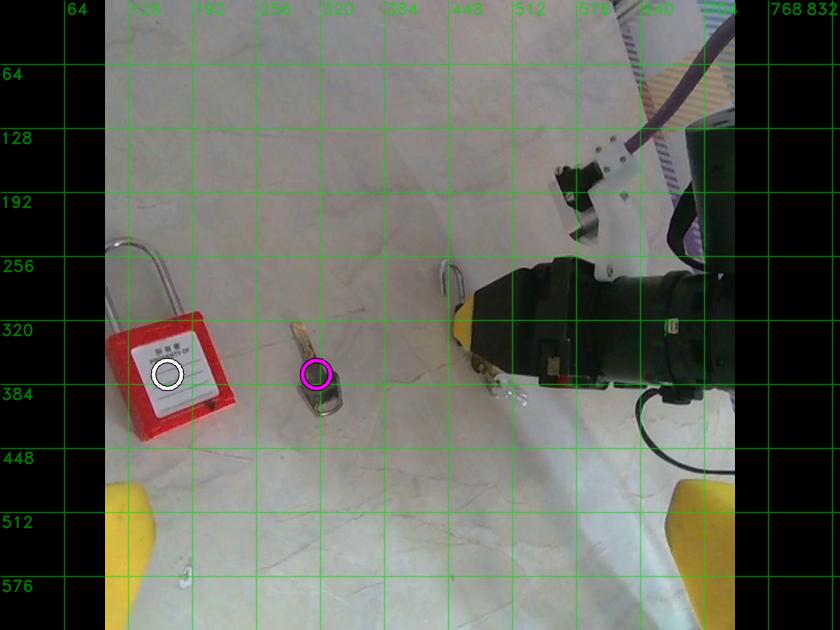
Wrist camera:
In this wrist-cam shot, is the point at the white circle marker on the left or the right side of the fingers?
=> left
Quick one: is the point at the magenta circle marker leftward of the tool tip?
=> yes
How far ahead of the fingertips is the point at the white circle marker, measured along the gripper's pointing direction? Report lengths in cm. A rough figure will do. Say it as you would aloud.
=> eleven centimetres
